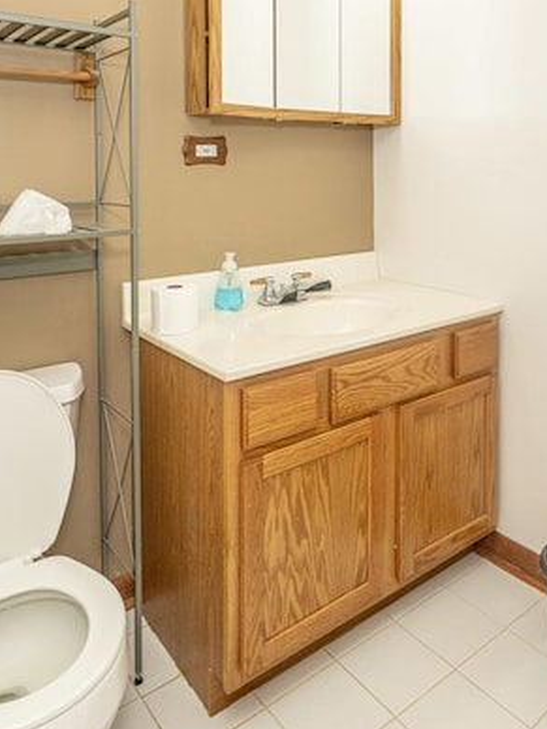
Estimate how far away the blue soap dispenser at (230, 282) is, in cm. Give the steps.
Edge pixels: (228, 251), (228, 312)
Physical size ~ 18.0 cm
Size in the image = 312 - 251 = 61 px
Focal length ~ 680 px
Depth = focal length * physical size / size in the image = 680 * 18.0 / 61 = 200.7 cm
